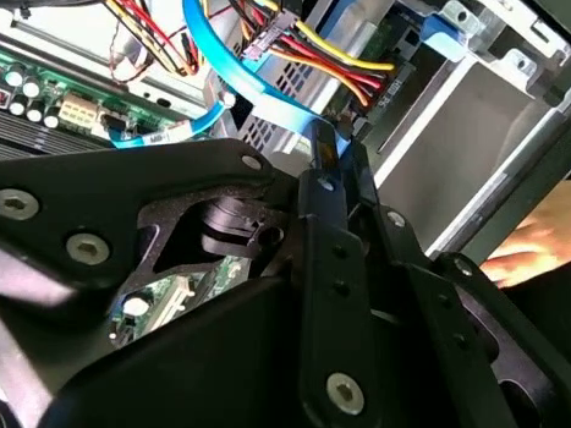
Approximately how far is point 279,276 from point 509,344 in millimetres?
53

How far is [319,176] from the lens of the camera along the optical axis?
12.3 cm

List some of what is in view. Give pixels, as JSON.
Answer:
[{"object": "flat blue data cable", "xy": [232, 86]}]

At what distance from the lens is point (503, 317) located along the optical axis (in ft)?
0.355

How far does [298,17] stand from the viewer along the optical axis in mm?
136

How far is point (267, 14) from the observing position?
140 millimetres

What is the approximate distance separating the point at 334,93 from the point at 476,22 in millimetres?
54

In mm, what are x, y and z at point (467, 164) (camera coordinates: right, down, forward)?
(90, -25, 236)

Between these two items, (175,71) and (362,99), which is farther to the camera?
(175,71)

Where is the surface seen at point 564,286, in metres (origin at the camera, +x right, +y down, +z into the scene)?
(0.356, 0.093, 0.607)

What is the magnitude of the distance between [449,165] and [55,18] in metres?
0.229

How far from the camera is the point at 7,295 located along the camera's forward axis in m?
0.069

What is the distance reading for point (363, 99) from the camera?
0.550 feet

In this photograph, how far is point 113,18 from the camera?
27.2 centimetres

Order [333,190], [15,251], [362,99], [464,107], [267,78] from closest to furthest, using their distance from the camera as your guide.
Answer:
[15,251]
[333,190]
[362,99]
[267,78]
[464,107]

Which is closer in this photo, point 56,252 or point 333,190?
point 56,252

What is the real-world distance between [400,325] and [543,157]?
0.133 metres

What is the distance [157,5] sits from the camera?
0.894 feet
